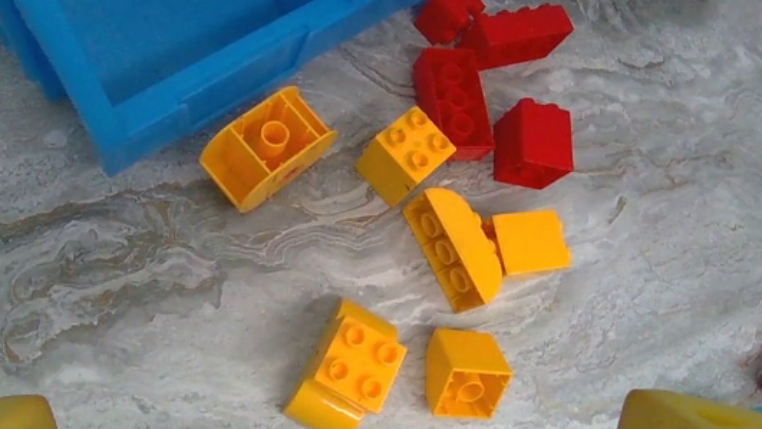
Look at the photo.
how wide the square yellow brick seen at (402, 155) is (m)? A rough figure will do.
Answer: About 0.03 metres
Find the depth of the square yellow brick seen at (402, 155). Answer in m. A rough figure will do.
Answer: About 0.28 metres
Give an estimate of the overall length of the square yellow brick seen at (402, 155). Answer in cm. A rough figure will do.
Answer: About 5 centimetres
